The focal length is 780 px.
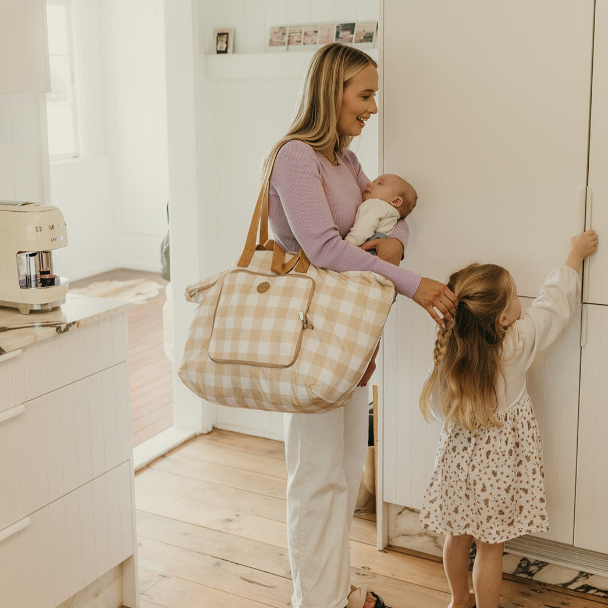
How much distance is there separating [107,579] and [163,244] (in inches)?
78.7

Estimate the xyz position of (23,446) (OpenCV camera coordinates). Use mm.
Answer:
(-664, 337, 1852)

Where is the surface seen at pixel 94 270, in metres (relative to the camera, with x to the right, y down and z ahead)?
(-1.69, -0.27, 6.33)

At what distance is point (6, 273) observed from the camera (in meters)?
1.99

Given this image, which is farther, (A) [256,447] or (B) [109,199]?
(B) [109,199]

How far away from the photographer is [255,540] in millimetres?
2582

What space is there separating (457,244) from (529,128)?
0.37 metres

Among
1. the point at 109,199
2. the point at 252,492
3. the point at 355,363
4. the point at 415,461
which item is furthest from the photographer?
the point at 109,199

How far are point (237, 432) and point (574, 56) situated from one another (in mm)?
2132

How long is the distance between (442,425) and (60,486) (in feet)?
3.54

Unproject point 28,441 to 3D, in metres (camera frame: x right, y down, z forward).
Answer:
(-0.66, 0.33, 1.87)

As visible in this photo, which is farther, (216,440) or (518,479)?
(216,440)

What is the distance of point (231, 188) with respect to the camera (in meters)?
3.24

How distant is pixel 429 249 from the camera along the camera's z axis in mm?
2254

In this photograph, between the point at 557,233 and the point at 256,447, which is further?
the point at 256,447

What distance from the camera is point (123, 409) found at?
2170 mm

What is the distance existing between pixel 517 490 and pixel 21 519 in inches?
48.9

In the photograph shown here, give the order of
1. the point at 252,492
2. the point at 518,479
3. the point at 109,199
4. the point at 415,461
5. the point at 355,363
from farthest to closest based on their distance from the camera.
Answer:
1. the point at 109,199
2. the point at 252,492
3. the point at 415,461
4. the point at 518,479
5. the point at 355,363

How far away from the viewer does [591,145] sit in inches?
77.2

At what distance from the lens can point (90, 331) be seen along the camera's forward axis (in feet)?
6.63

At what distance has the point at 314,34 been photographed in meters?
2.94

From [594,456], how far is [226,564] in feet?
3.79

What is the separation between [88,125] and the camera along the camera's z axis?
627 centimetres
